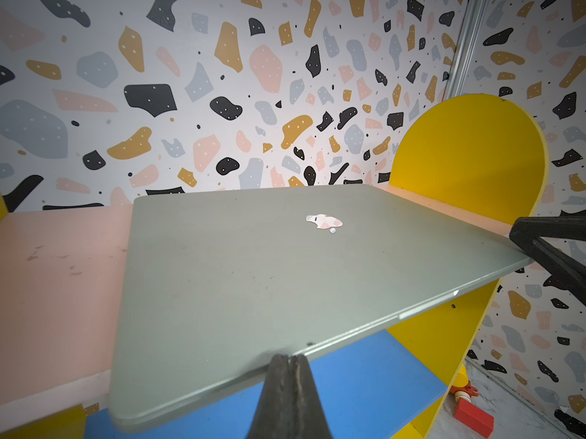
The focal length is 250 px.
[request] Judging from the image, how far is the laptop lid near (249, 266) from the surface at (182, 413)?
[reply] 75mm.
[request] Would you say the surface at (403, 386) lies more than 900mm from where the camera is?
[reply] No.
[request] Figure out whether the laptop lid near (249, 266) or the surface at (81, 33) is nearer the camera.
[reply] The laptop lid near (249, 266).
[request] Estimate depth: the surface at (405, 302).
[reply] 128mm.
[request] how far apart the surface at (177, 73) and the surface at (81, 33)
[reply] 94mm.
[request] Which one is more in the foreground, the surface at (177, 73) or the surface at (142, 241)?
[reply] The surface at (142, 241).
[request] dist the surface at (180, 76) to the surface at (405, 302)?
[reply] 354mm.
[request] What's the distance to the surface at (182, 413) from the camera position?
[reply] 78mm.
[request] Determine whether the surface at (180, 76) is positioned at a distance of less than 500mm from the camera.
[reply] Yes.
